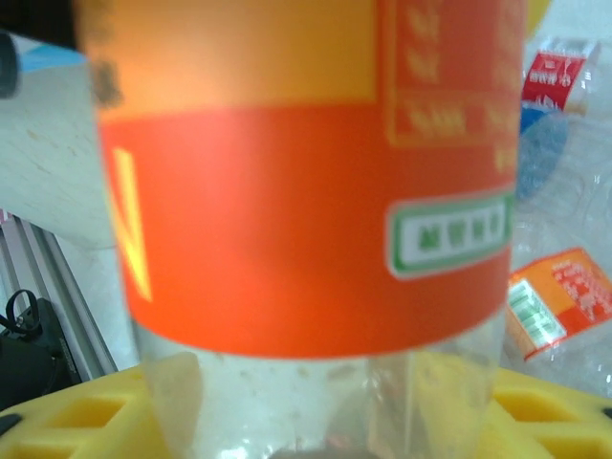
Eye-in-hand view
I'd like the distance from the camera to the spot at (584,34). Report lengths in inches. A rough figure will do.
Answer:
13in
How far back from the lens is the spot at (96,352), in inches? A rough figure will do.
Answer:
14in
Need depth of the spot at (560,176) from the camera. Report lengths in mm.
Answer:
222mm
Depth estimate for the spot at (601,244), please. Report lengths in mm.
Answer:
241mm
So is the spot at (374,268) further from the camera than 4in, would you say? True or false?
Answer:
false
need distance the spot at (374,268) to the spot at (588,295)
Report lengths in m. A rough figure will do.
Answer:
0.20m
